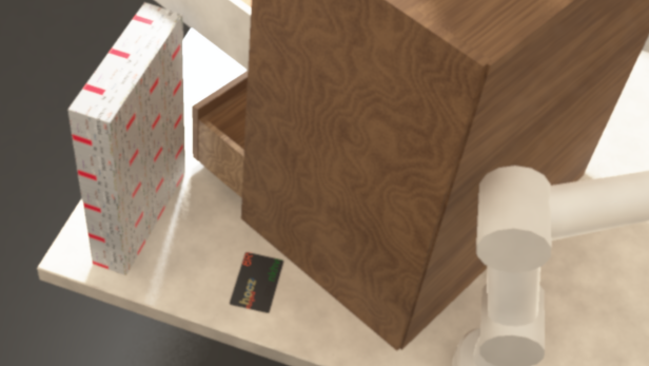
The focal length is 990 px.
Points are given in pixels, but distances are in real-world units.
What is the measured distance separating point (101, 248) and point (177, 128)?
0.185m

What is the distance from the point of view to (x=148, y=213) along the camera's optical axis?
51.05 inches

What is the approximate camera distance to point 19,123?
245.0 centimetres

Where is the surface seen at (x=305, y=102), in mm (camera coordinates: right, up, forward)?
(-22, 89, 1097)

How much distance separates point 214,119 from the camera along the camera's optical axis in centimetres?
135.4

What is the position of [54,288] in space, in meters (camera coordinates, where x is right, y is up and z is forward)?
(-0.590, -0.230, 2.166)

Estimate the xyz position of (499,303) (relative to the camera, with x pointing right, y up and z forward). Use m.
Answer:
(0.194, -0.133, 1.088)

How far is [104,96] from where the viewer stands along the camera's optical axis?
1.085m

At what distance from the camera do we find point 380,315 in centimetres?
123.8

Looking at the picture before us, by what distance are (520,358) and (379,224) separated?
0.227 metres

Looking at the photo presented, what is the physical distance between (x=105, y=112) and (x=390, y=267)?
37.0cm

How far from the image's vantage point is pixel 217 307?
1275mm

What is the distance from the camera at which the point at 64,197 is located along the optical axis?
232.2 cm

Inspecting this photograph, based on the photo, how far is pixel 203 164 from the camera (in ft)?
4.592

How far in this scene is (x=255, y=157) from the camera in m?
1.243

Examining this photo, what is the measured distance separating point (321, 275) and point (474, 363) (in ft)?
0.742
